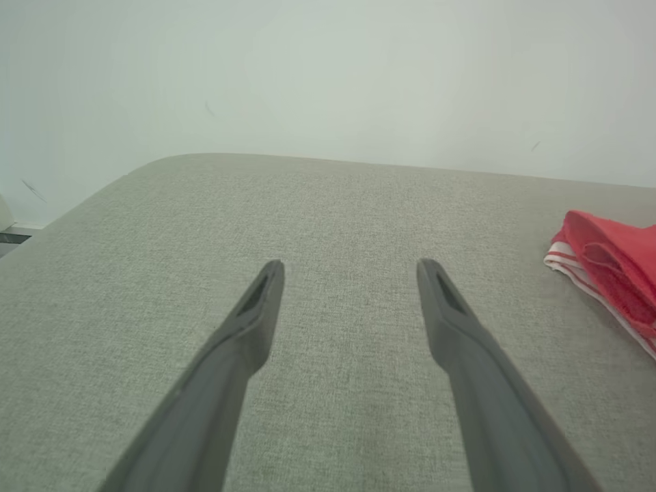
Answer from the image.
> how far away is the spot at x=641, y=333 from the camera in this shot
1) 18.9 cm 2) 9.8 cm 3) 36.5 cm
1
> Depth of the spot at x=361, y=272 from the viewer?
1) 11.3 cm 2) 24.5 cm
2
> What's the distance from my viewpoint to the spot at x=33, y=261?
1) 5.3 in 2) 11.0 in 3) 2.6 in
2
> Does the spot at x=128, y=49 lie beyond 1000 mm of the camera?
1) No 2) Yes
1
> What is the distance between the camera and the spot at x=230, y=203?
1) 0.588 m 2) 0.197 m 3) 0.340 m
3
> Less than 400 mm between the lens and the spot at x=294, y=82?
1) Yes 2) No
2
